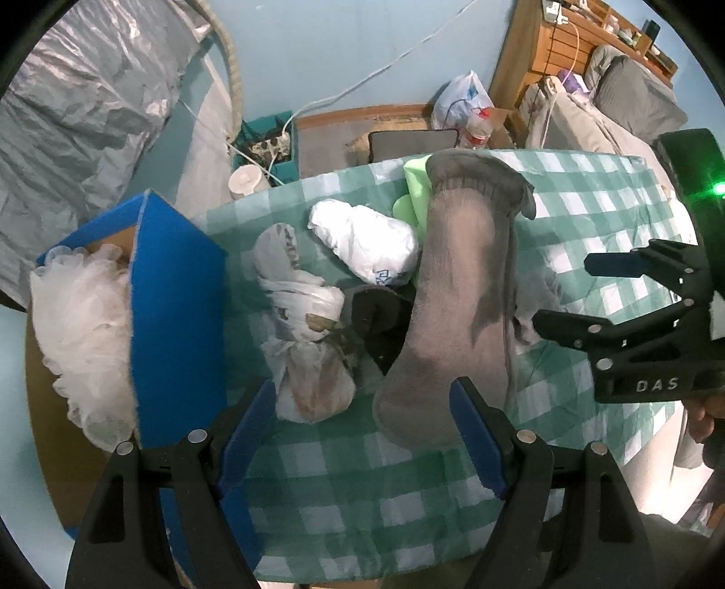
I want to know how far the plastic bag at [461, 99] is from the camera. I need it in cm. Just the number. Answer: 84.5
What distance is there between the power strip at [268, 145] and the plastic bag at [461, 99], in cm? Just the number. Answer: 83.6
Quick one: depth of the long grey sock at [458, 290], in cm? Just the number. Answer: 15.4
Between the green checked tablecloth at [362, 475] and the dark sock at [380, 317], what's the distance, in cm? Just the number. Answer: 12.7
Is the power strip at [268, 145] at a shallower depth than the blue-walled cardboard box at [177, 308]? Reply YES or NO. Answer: NO
